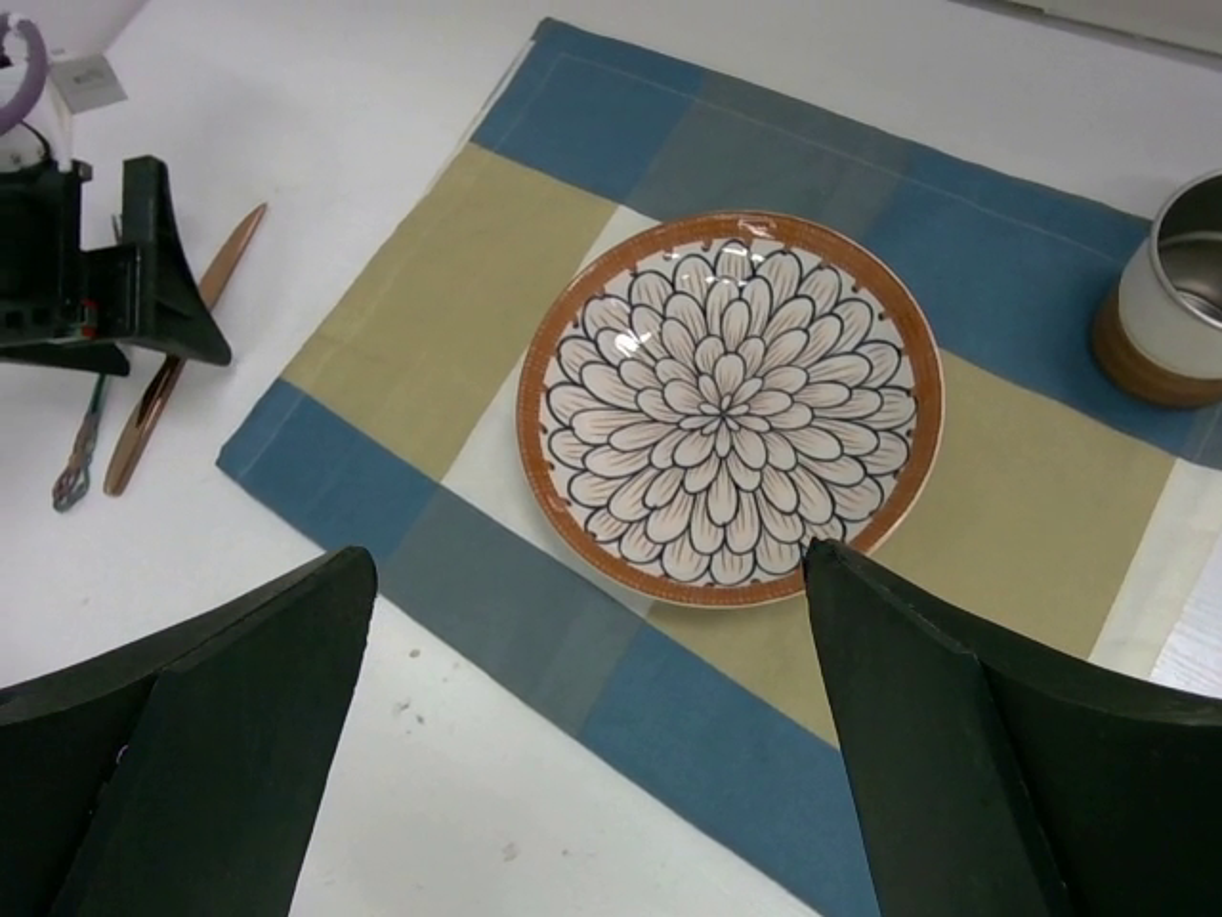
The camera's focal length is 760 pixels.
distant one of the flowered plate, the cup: The flowered plate
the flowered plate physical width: 20.3 cm
